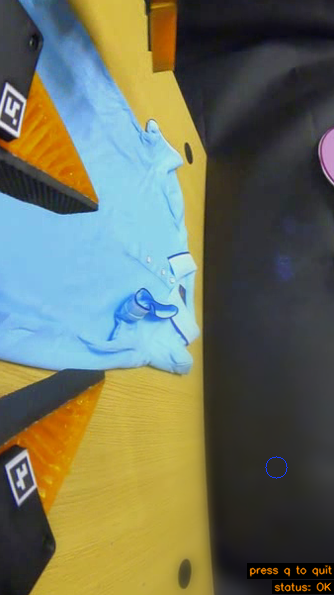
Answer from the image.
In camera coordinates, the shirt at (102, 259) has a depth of 0.358 m.
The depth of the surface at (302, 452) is 0.485 m.
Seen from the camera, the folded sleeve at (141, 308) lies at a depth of 0.389 m.
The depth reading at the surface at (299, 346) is 0.553 m.
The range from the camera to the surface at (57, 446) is 0.105 m.
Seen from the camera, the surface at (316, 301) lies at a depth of 0.558 m.
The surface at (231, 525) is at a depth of 0.508 m.
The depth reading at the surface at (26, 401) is 0.104 m.
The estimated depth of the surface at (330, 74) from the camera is 0.668 m.
